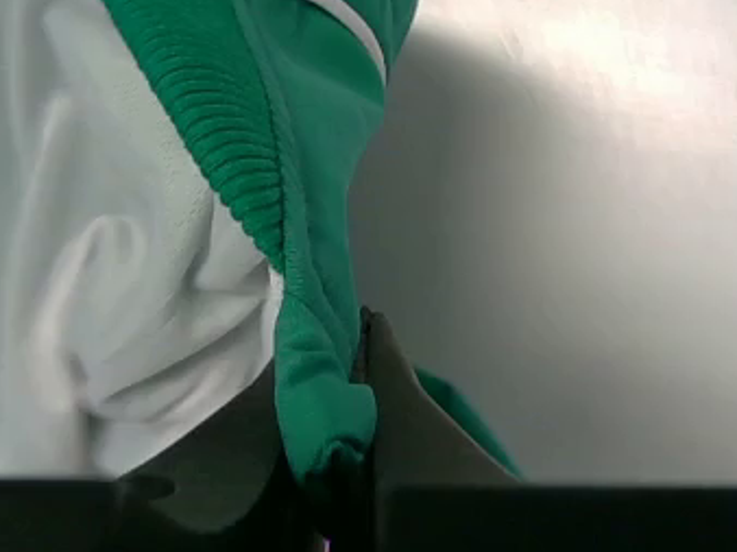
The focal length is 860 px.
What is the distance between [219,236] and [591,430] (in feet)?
0.654

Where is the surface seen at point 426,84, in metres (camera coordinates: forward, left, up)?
(0.373, -0.026, 0.085)

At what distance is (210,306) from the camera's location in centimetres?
24.4

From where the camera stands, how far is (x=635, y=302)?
35.0 centimetres

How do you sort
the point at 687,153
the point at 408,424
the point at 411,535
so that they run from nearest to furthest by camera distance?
the point at 411,535 → the point at 408,424 → the point at 687,153

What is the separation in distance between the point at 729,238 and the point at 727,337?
0.039 metres

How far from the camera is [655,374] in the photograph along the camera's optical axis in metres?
0.349

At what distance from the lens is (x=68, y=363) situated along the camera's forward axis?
0.262 meters

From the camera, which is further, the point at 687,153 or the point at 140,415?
the point at 687,153

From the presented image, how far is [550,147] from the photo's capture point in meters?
0.358

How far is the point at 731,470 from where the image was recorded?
342 millimetres

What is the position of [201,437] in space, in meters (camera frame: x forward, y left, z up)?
(0.089, 0.017, -0.017)

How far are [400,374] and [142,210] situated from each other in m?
0.148

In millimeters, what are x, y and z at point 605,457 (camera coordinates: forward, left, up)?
(358, -99, -75)

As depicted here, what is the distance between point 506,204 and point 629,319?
70mm

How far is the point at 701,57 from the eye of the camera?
1.101 ft

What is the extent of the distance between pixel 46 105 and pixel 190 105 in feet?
0.418

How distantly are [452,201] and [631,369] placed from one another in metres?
0.103

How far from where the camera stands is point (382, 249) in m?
0.385

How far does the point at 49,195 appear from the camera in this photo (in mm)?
245

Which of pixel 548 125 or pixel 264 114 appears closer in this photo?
pixel 264 114

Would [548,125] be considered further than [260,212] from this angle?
Yes

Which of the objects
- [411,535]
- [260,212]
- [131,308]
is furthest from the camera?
[131,308]
